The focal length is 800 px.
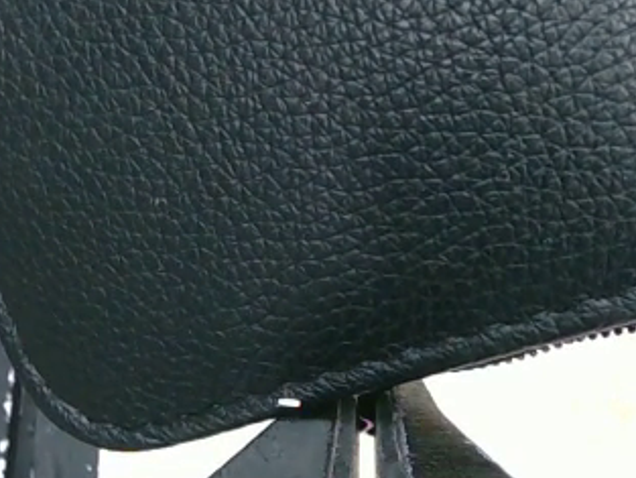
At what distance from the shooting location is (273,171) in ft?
0.317

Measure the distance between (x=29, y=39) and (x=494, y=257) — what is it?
63 mm

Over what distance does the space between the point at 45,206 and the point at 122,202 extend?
1.1cm

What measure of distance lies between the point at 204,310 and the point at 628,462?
300mm

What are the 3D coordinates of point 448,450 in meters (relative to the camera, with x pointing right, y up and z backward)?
(0.015, -0.025, -0.092)

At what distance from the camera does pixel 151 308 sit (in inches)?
4.12

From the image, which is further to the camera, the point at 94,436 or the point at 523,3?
the point at 94,436

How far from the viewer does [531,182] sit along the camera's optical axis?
9.0 cm

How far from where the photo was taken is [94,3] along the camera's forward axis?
9.8 cm

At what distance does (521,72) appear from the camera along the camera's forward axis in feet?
0.288

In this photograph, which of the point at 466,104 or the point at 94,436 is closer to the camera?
the point at 466,104

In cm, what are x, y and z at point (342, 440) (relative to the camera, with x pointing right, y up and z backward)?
(0.3, -2.5, -9.7)

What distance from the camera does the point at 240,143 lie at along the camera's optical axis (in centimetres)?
9.7

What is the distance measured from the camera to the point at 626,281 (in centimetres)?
8.9

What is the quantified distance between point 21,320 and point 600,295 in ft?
0.250

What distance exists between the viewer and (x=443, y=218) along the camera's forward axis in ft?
0.304

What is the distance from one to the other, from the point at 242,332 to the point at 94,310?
0.068 feet

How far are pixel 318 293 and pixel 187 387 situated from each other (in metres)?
0.023

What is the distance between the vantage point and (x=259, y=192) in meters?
0.097

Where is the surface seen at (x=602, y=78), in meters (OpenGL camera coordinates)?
(0.031, 0.018, -0.086)
